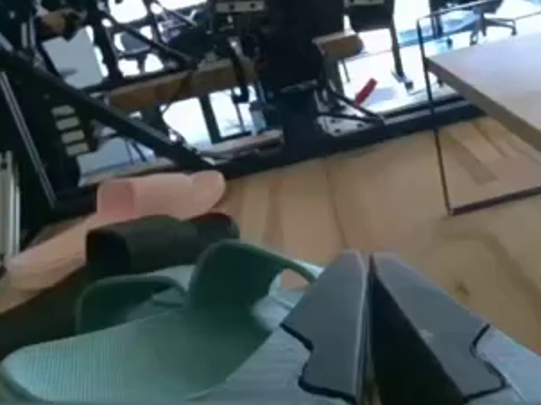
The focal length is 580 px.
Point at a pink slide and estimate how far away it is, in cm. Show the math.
Position in the image: (180, 196)
Edges: (8, 267), (210, 170)
Size in pixels = √((210 − 8)² + (267 − 170)²) = 224 px
Physical size ≈ 23.7 cm
Depth = focal length × physical size / size in pixels = 580 × 23.7 / 224 = 61.4 cm
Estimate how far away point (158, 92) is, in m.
1.854
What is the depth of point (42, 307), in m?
0.476
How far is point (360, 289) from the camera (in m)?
0.085
